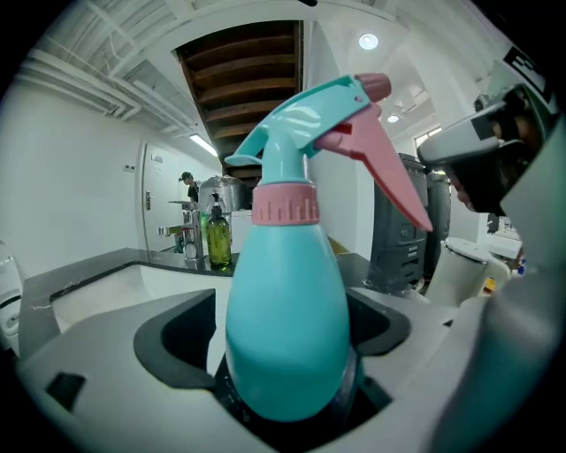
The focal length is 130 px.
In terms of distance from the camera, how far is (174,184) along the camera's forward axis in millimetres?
2303

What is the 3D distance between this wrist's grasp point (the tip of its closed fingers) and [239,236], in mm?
956

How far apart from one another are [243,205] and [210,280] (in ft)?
4.596

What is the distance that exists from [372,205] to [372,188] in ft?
0.264

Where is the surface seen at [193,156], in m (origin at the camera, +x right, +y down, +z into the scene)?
(-2.300, -1.791, 2.810)

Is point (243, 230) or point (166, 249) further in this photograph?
point (166, 249)

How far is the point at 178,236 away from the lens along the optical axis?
189.9 centimetres

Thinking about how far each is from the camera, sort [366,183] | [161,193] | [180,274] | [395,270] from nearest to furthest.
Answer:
[180,274], [366,183], [395,270], [161,193]

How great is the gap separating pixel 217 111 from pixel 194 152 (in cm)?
213.5

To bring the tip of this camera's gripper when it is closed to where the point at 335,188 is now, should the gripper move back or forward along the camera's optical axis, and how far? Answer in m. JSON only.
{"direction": "forward", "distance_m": 0.730}

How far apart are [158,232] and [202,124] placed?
3084 millimetres

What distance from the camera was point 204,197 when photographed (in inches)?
52.47

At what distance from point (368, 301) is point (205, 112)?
223.8 cm

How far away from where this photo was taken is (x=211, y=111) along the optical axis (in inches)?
51.73

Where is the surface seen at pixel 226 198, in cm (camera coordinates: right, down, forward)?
(-62.5, -30.4, 140.1)

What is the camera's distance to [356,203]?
57.3 centimetres

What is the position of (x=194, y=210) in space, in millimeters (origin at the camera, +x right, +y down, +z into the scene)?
(-255, -45, 340)

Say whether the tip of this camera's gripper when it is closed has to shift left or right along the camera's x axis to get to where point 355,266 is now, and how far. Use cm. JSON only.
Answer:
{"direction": "right", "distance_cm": 17.5}

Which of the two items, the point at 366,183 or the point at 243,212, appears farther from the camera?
the point at 243,212

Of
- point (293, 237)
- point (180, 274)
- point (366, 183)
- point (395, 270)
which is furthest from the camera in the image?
point (395, 270)

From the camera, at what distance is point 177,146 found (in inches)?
87.95

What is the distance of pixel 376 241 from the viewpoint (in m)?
0.748

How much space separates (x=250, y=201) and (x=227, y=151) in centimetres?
89.7

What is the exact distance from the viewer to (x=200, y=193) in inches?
52.14

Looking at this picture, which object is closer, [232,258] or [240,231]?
[232,258]

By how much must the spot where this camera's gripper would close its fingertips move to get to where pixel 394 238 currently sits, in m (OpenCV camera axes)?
(0.692, 0.025, 0.582)

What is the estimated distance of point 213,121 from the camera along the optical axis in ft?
4.571
